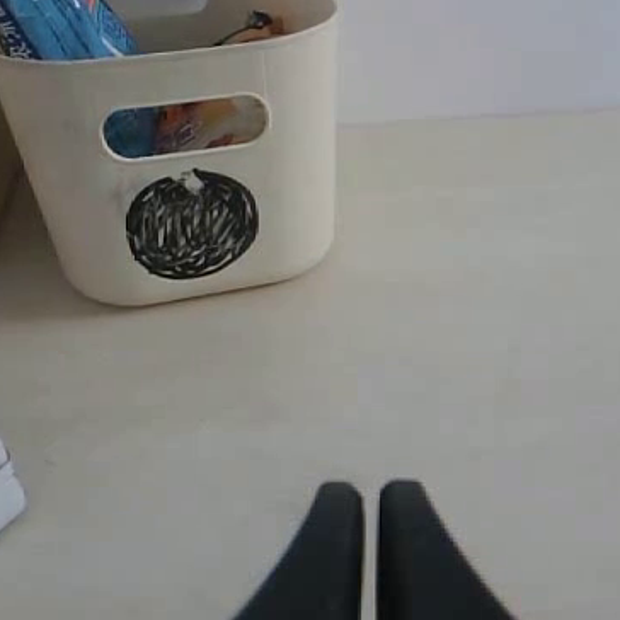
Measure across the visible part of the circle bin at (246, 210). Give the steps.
Real size ≈ 15.7 cm
Opposite edges: (11, 123), (334, 123)
Size in pixels = 334 − 11 = 323 px
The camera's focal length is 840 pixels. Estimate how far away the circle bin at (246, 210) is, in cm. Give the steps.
Depth = focal length × real size / size in pixels = 840 × 15.7 / 323 = 40.8 cm
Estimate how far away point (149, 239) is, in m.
0.44
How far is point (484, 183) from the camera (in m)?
0.58
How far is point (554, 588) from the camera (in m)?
0.32
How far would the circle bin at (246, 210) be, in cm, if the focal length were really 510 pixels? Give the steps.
Depth = focal length × real size / size in pixels = 510 × 15.7 / 323 = 24.8 cm
